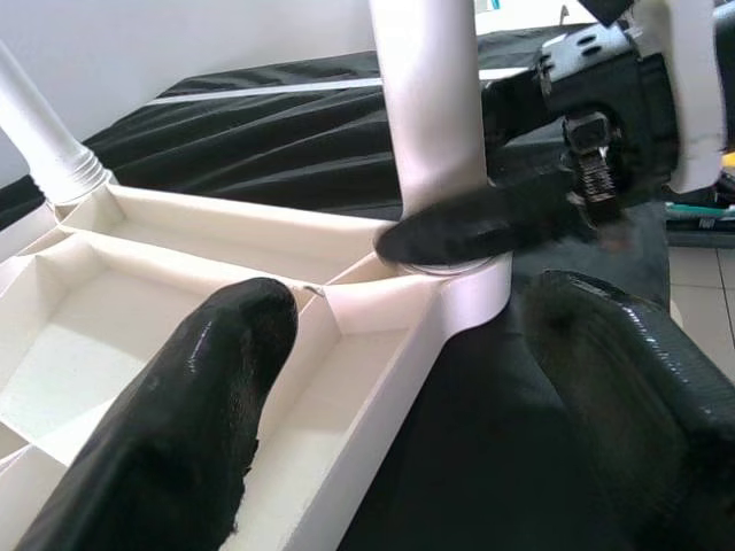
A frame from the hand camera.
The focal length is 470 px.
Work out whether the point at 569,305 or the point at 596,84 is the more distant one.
The point at 596,84
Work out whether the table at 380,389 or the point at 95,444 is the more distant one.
The table at 380,389
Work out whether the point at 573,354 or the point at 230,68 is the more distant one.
The point at 230,68
